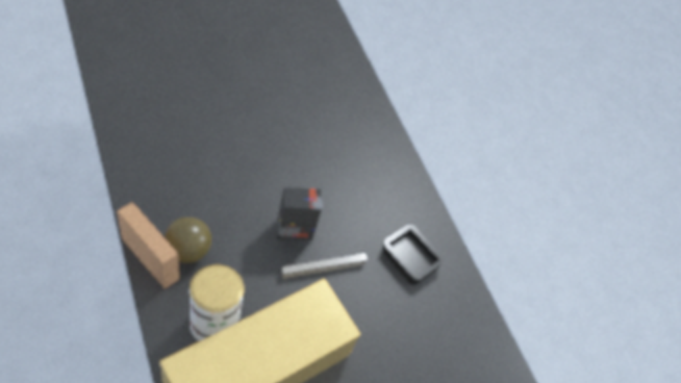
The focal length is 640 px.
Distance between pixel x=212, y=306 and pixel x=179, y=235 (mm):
154
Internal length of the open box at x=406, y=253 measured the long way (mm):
72
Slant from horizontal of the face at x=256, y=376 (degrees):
0
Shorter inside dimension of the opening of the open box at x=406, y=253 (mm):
52
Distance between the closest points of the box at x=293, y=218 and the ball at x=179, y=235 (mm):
102
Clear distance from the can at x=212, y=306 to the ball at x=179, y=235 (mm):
58
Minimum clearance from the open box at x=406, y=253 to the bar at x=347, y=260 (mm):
36
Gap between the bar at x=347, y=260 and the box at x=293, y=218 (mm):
46
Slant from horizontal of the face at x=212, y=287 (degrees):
0
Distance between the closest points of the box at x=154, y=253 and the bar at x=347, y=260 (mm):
150
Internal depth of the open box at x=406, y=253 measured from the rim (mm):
19
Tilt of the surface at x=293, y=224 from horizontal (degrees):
90
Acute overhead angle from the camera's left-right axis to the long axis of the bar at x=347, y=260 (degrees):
15
